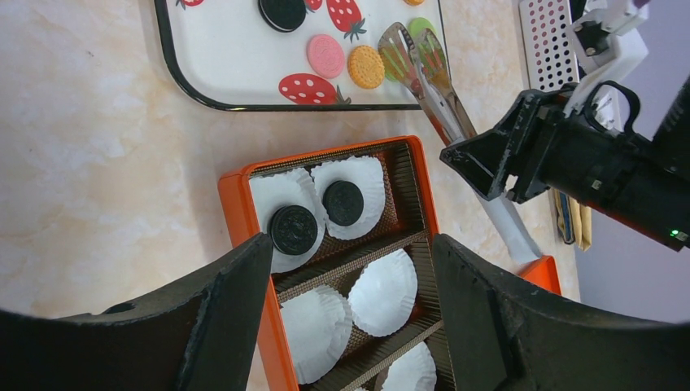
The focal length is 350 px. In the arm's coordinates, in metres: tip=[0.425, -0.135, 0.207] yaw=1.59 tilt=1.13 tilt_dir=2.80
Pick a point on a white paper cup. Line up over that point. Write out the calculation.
White paper cup: at (382, 295)
Going straight down, the gripper lands at: (219, 243)
Offset right in the picture ≈ 0.179 m
Offset up in the picture ≈ -0.056 m
Picture right, in the arm's axes = (cos(yaw), sin(yaw)) = (cos(1.59), sin(1.59)) = (-0.019, 1.000)
Picture up, in the arm's axes = (-sin(yaw), cos(yaw)) = (-1.000, -0.019)
Move = offset right × picture right + offset up × picture up = 0.179 × (-0.019, 1.000) + (-0.056) × (-1.000, -0.019) = (0.053, 0.180) m
Target = tip + move = (0.425, -0.135) + (0.053, 0.180) = (0.478, 0.045) m
Distance to move = √(0.053² + 0.180²) = 0.188 m
Lined up before the move (within 0.02 m)? 0.188 ≥ 0.02, so no
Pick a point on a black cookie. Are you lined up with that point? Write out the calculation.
Black cookie: at (343, 199)
Going straight down, the gripper lands at: (219, 243)
Offset right in the picture ≈ 0.118 m
Offset up in the picture ≈ 0.045 m
Picture right, in the arm's axes = (cos(yaw), sin(yaw)) = (cos(1.59), sin(1.59)) = (-0.019, 1.000)
Picture up, in the arm's axes = (-sin(yaw), cos(yaw)) = (-1.000, -0.019)
Move = offset right × picture right + offset up × picture up = 0.118 × (-0.019, 1.000) + 0.045 × (-1.000, -0.019) = (-0.047, 0.117) m
Target = tip + move = (0.425, -0.135) + (-0.047, 0.117) = (0.378, -0.018) m
Distance to move = √((-0.047)² + 0.117²) = 0.126 m
Lined up (within 0.02 m)? 0.126 ≥ 0.02, so no
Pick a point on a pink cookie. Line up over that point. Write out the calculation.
Pink cookie: at (324, 50)
Going straight down, the gripper lands at: (219, 243)
Offset right in the picture ≈ 0.092 m
Offset up in the picture ≈ 0.199 m
Picture right, in the arm's axes = (cos(yaw), sin(yaw)) = (cos(1.59), sin(1.59)) = (-0.019, 1.000)
Picture up, in the arm's axes = (-sin(yaw), cos(yaw)) = (-1.000, -0.019)
Move = offset right × picture right + offset up × picture up = 0.092 × (-0.019, 1.000) + 0.199 × (-1.000, -0.019) = (-0.201, 0.088) m
Target = tip + move = (0.425, -0.135) + (-0.201, 0.088) = (0.224, -0.047) m
Distance to move = √((-0.201)² + 0.088²) = 0.219 m
Lined up before the move (within 0.02 m)? 0.219 ≥ 0.02, so no
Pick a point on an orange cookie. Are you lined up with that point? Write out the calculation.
Orange cookie: at (365, 64)
Going straight down, the gripper lands at: (219, 243)
Offset right in the picture ≈ 0.144 m
Offset up in the picture ≈ 0.198 m
Picture right, in the arm's axes = (cos(yaw), sin(yaw)) = (cos(1.59), sin(1.59)) = (-0.019, 1.000)
Picture up, in the arm's axes = (-sin(yaw), cos(yaw)) = (-1.000, -0.019)
Move = offset right × picture right + offset up × picture up = 0.144 × (-0.019, 1.000) + 0.198 × (-1.000, -0.019) = (-0.201, 0.140) m
Target = tip + move = (0.425, -0.135) + (-0.201, 0.140) = (0.224, 0.005) m
Distance to move = √((-0.201)² + 0.140²) = 0.245 m
Lined up (within 0.02 m)? 0.245 ≥ 0.02, so no
